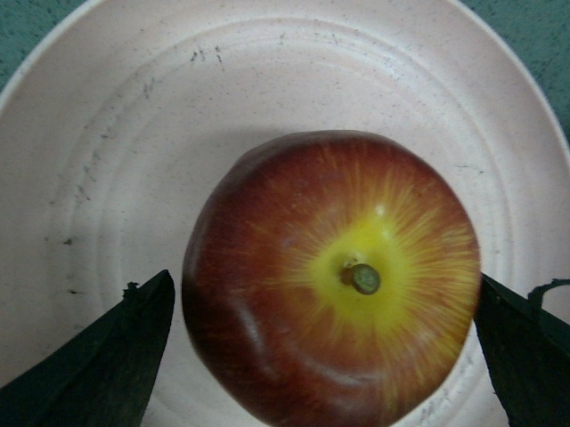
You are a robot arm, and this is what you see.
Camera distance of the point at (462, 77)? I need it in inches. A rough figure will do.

6 in.

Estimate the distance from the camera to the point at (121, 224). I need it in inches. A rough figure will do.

5 in.

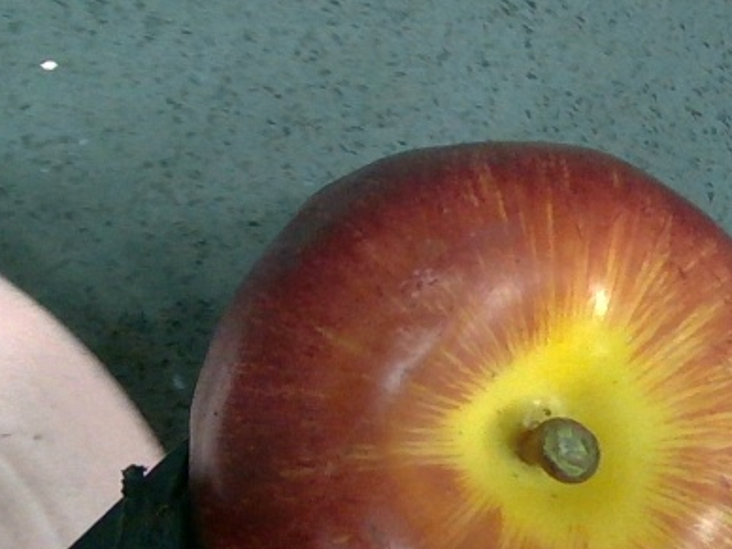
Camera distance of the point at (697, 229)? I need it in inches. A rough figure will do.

3 in.

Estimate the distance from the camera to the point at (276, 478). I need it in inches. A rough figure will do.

3 in.

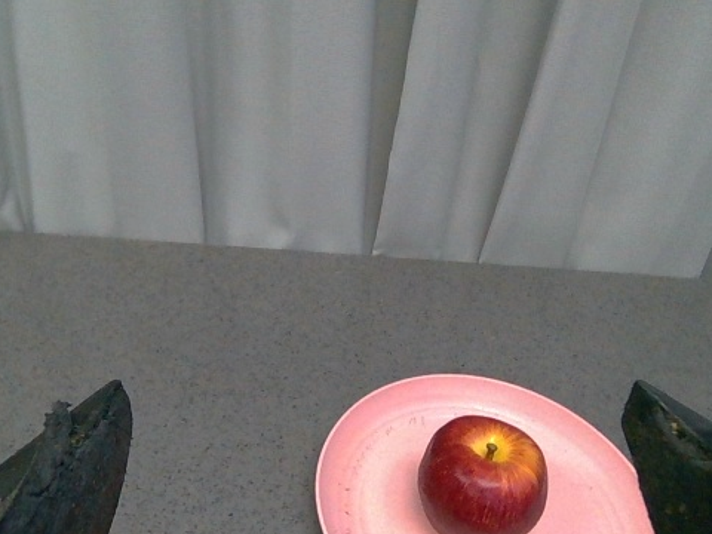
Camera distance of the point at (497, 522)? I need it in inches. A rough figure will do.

14 in.

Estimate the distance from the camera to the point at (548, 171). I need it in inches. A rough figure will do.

26 in.

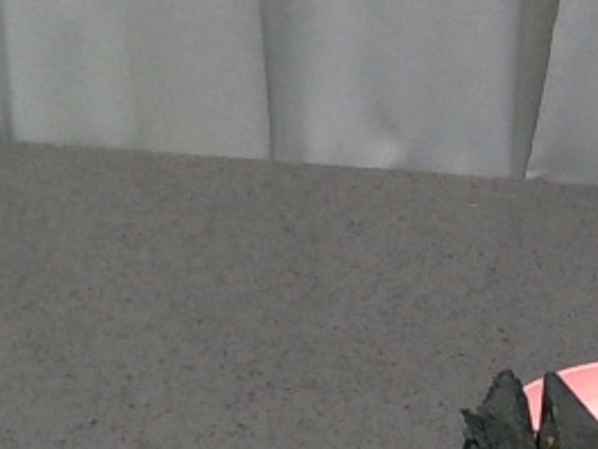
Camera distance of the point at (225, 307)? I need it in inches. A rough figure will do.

23 in.

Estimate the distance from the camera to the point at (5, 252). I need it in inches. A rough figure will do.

25 in.

